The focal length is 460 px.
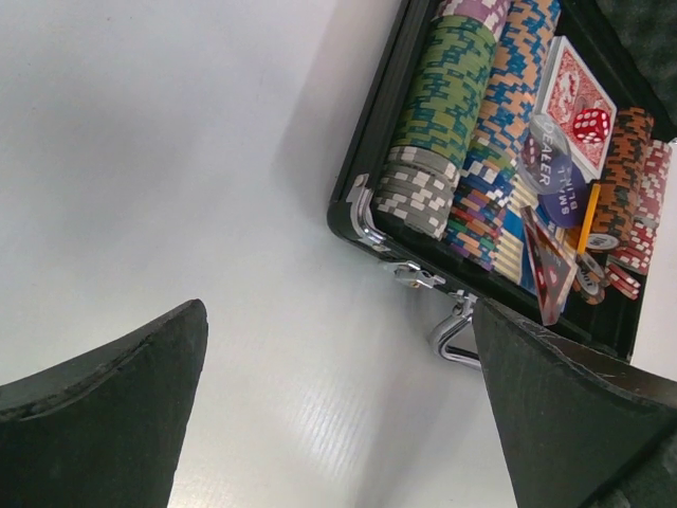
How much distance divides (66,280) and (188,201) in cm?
5.4

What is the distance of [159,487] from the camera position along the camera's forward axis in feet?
0.366

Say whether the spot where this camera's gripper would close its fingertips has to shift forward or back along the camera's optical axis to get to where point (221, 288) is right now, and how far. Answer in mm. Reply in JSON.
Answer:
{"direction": "forward", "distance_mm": 48}

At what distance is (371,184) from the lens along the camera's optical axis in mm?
200

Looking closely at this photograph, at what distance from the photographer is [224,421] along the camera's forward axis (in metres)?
0.200

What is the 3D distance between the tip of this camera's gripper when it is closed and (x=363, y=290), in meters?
0.094

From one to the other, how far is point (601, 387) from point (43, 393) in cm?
9.5

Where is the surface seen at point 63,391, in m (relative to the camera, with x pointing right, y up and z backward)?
(-0.047, -0.024, -0.078)

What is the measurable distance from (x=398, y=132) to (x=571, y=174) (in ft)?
0.498

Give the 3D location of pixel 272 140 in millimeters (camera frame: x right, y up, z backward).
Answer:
(-30, 52, -210)

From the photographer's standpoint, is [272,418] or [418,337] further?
[418,337]

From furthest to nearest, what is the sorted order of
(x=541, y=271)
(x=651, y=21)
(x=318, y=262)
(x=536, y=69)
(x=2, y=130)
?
(x=651, y=21), (x=541, y=271), (x=536, y=69), (x=318, y=262), (x=2, y=130)

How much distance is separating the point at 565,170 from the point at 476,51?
4.48 inches

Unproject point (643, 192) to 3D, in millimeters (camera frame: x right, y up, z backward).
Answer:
(242, 49, -354)

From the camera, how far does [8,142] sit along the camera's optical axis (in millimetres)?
153

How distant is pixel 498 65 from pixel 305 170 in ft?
0.419

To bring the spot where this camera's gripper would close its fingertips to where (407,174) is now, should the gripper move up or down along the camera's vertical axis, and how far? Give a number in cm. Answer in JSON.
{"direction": "up", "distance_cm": 5.4}

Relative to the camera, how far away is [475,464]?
0.987ft

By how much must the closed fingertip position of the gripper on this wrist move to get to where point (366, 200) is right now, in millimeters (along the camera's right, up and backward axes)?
(12, 42, -50)

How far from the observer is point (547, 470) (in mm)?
97

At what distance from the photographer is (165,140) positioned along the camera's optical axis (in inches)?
7.18

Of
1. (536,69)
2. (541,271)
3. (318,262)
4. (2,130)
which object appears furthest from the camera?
(541,271)

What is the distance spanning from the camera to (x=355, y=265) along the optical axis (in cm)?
23.9

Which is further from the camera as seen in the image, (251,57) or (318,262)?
(318,262)

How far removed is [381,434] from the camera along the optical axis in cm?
25.2

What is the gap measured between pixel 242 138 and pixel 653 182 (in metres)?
0.332

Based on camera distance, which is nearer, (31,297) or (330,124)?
(31,297)
